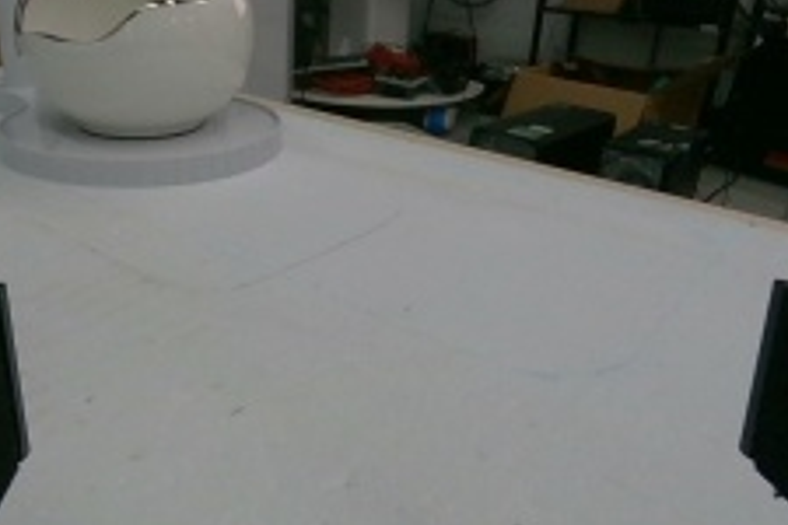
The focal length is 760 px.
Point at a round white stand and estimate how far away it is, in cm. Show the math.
Location: (50, 152)
Edge pixels: (1, 152), (277, 138)
Size in the image = √((277 − 1)² + (152 − 138)²) = 276 px
Real size ≈ 15.3 cm
Distance from the camera = focal length × real size / size in the image = 760 × 15.3 / 276 = 42.1 cm
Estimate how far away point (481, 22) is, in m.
3.13
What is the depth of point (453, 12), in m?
3.15
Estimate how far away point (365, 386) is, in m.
0.23
